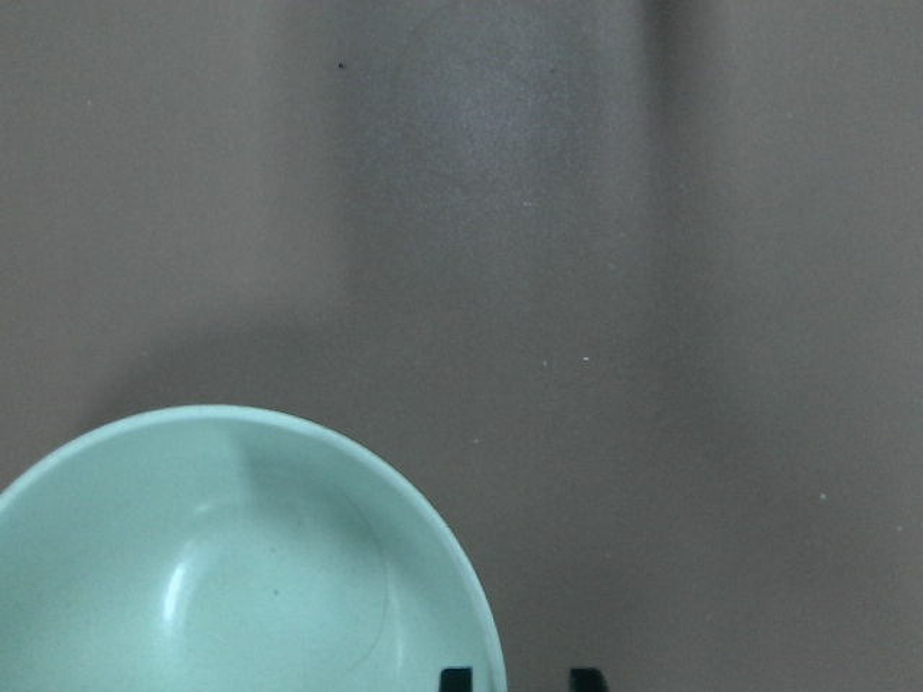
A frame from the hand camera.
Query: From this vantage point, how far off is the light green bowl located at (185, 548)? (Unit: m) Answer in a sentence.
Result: By my estimate, the light green bowl located at (185, 548) is 0.197 meters from the camera.
